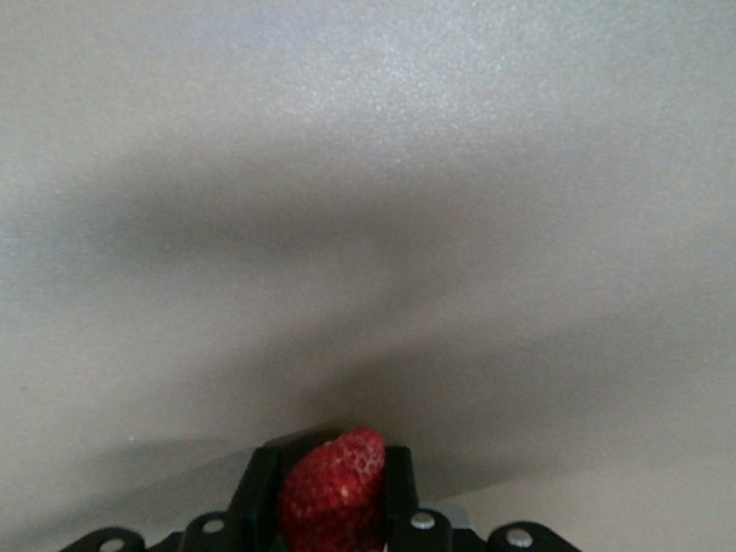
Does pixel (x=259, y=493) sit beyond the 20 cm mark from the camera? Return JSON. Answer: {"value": false}
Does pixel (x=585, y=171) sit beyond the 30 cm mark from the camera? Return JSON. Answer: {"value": false}
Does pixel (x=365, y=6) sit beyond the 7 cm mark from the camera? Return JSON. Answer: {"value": true}
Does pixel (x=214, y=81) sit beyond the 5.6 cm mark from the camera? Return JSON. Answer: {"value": true}
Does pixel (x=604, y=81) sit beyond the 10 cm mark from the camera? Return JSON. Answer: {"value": true}
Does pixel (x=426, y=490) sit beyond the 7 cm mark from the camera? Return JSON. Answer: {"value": true}
